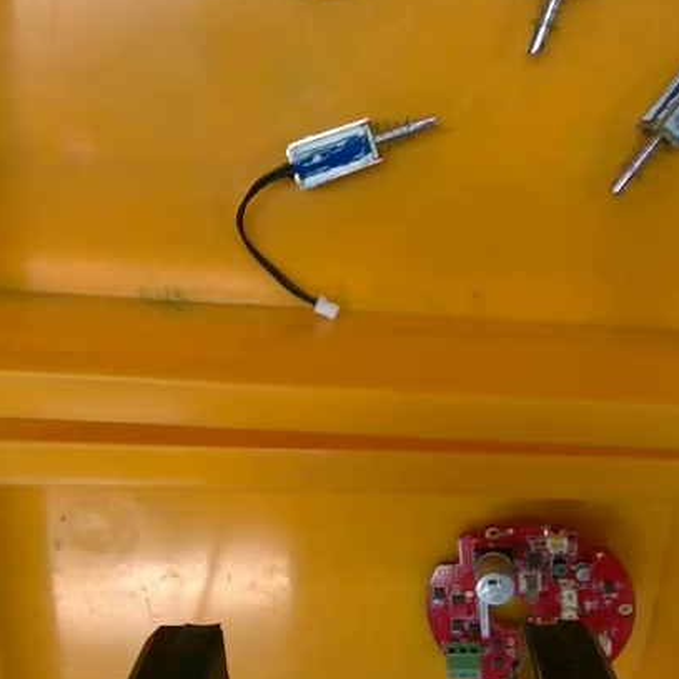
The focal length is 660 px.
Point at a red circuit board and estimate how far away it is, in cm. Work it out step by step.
Position in the image: (555, 574)
Opposite edges: (432, 628), (624, 572)
Size in pixels = sqrt((624 - 432)**2 + (628 - 572)**2) = 200 px
Actual size ~ 8.9 cm
Distance from the camera = focal length * actual size / size in pixels = 660 * 8.9 / 200 = 29.4 cm
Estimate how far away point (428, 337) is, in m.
0.237
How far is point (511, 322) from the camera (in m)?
0.257
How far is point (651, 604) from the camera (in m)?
0.302
